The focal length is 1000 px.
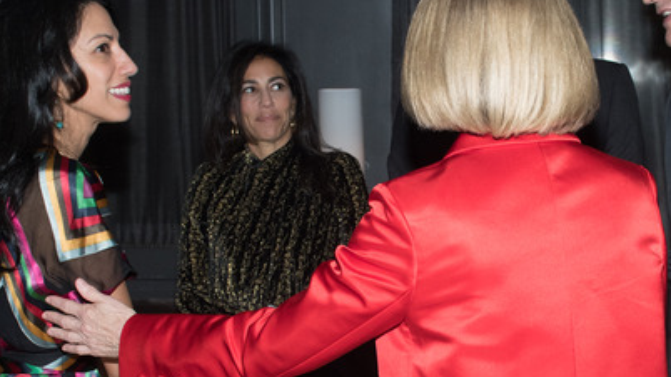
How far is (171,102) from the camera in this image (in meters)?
5.00

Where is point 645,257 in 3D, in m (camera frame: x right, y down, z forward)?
(0.52, 0.12, 1.64)

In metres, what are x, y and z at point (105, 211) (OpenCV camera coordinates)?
(-0.50, 0.05, 2.24)

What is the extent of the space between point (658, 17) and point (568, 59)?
294cm

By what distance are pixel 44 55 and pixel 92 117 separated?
180 millimetres

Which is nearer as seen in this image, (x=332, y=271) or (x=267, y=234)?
(x=332, y=271)

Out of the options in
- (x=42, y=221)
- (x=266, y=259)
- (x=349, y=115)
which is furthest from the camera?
(x=349, y=115)

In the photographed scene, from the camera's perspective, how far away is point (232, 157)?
3.44 meters

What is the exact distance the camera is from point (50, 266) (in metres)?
2.10

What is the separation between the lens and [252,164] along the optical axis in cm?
342

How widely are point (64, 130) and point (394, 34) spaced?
2550mm

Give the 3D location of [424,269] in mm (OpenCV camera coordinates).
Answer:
(141, 128, 1575)

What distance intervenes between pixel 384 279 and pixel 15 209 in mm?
884

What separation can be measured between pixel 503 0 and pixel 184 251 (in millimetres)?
1917

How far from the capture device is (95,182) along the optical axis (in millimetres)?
2193

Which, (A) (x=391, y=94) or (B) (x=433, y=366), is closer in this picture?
(B) (x=433, y=366)

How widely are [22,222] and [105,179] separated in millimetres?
3047

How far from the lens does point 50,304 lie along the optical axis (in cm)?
207

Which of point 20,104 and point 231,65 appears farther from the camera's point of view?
point 231,65

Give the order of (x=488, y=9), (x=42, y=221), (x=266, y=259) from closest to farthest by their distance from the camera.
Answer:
1. (x=488, y=9)
2. (x=42, y=221)
3. (x=266, y=259)

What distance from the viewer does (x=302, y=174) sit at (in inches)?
130

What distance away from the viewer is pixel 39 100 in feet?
7.19

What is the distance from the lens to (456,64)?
161 cm
